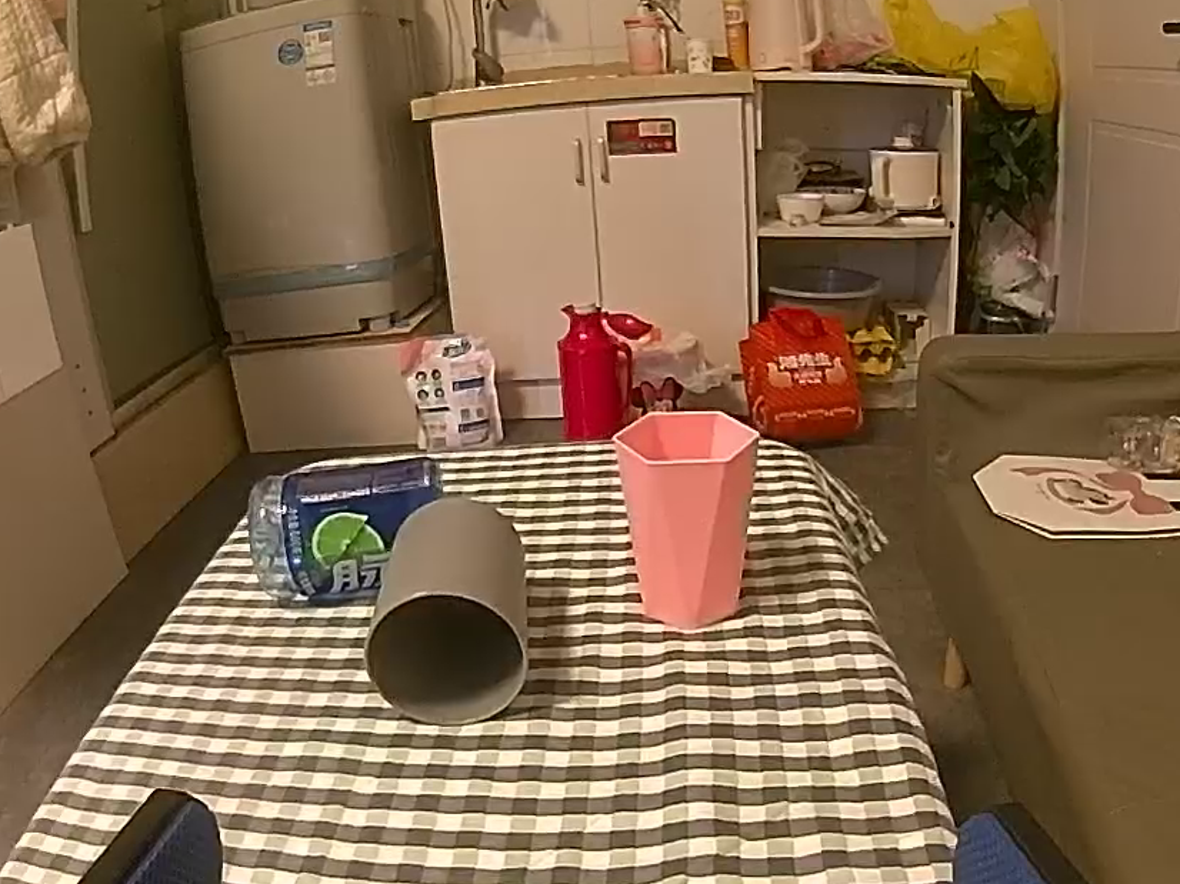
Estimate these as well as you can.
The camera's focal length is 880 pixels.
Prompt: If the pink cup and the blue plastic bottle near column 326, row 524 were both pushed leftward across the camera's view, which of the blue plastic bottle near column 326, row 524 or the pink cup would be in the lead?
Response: The blue plastic bottle

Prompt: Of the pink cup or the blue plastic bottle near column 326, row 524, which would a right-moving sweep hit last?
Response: The pink cup

